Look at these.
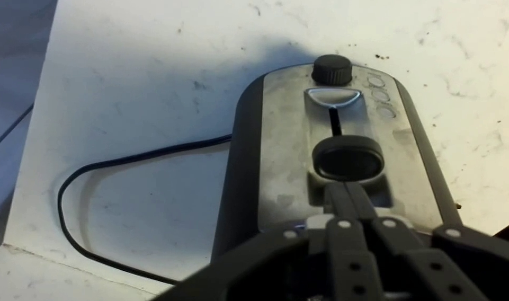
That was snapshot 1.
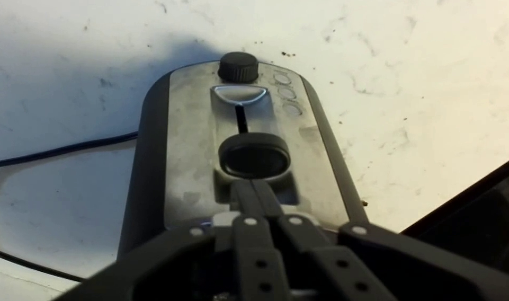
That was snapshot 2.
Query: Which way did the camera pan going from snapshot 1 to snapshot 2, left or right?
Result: Right.
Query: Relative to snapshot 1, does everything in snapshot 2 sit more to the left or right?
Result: Left.
